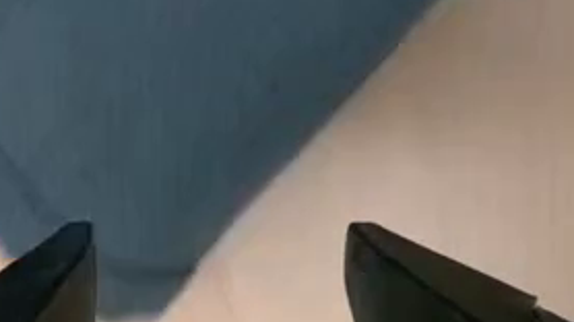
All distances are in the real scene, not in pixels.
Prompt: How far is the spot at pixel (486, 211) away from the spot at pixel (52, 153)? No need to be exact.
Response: 95mm

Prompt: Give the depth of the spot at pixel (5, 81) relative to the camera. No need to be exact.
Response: 143mm

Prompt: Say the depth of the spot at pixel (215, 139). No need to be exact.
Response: 142mm

